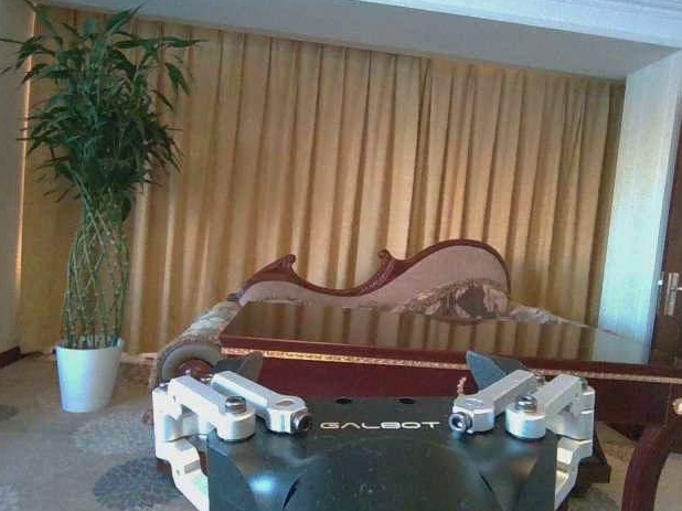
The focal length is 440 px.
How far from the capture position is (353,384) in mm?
1001

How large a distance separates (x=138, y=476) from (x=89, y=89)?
1828 millimetres

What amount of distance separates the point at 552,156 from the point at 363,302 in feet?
6.433

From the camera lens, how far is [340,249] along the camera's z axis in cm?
313.8

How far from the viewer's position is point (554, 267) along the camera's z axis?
3340 millimetres

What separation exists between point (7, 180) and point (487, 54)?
10.436 feet

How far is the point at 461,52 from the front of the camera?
2.828 metres

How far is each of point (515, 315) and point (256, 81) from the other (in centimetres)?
227.9

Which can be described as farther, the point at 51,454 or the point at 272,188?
the point at 272,188

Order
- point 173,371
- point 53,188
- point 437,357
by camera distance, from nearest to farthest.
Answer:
point 437,357 → point 173,371 → point 53,188

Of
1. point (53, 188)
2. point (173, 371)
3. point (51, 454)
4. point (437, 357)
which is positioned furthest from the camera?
point (53, 188)

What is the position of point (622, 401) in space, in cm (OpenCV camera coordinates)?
(69.2, 35.8, 104.8)

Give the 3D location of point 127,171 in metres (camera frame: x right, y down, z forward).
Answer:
(-1.138, -0.448, 2.307)

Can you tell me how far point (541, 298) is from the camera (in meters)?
3.302

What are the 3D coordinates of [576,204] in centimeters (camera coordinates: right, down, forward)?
(182.8, -39.6, 333.9)

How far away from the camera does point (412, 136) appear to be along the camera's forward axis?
3.117 metres

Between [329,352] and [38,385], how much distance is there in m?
2.408

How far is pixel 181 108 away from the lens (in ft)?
9.783

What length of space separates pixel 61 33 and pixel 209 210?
4.750ft

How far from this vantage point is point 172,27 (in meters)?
2.948

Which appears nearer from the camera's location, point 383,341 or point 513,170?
point 383,341

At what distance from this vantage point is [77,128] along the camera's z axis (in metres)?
2.154

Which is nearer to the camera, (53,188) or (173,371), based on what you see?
(173,371)
